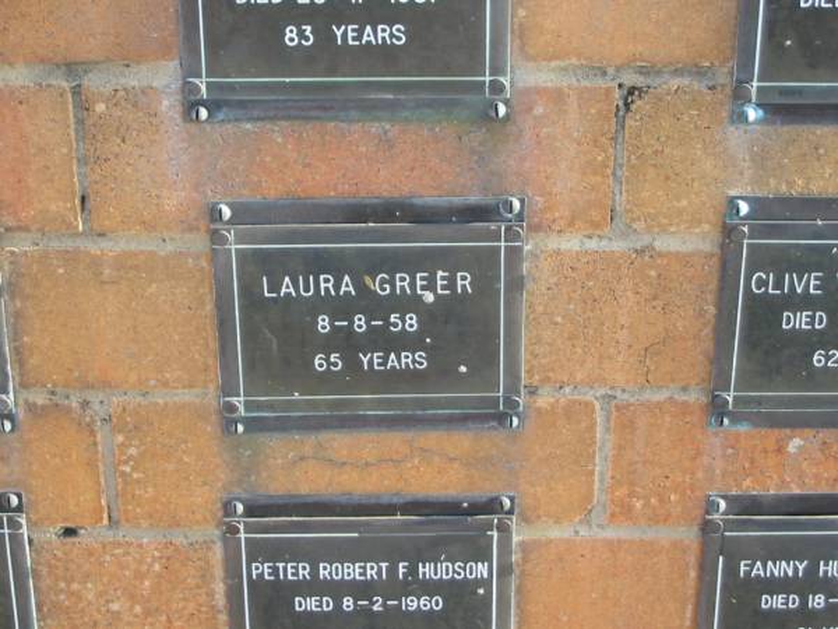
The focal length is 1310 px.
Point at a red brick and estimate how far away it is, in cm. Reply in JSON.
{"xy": [345, 158], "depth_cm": 57.1}
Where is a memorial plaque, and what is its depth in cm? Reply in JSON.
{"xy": [369, 312], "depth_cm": 57.9}
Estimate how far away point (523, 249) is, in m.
0.57
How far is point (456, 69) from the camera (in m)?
0.56
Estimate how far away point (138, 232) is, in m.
0.58
